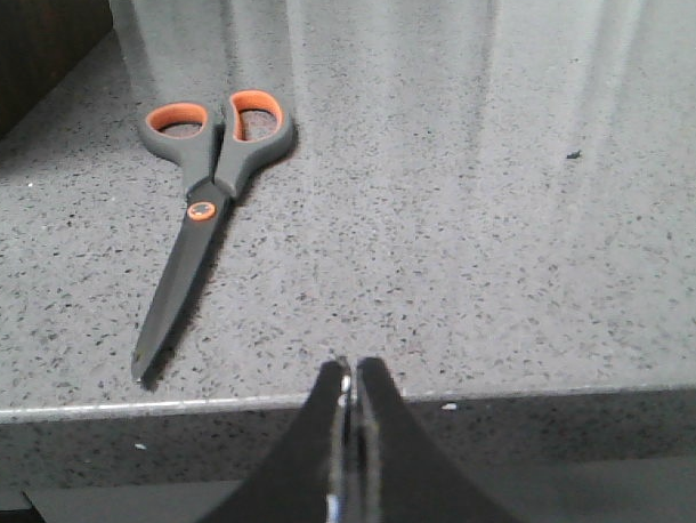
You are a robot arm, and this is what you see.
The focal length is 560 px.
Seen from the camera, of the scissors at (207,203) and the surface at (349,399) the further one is the scissors at (207,203).
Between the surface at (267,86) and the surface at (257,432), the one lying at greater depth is the surface at (267,86).
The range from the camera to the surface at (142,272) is 210 millimetres.
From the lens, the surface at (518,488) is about 182 millimetres away.
